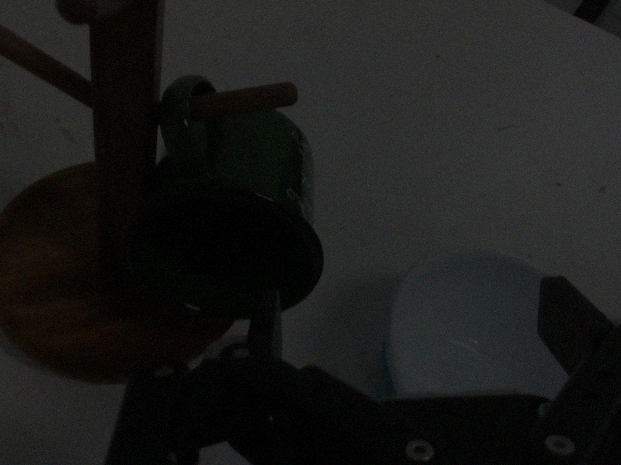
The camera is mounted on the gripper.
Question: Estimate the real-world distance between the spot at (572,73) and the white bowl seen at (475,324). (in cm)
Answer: 39.3

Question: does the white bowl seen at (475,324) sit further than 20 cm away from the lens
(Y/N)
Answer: Y.

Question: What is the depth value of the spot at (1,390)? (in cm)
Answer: 29.3

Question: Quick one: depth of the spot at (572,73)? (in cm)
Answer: 64.4

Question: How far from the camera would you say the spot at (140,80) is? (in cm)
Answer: 22.3

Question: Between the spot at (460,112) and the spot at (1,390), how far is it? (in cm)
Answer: 42.8

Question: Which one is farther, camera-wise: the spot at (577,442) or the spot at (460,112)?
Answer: spot at (460,112)

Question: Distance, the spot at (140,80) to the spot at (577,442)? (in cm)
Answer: 19.0

